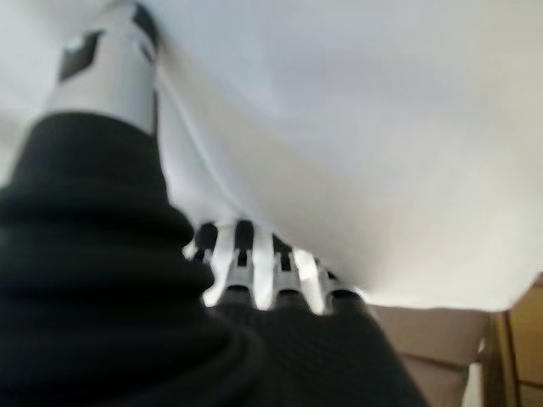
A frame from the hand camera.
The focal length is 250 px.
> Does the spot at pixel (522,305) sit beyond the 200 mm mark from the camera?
yes
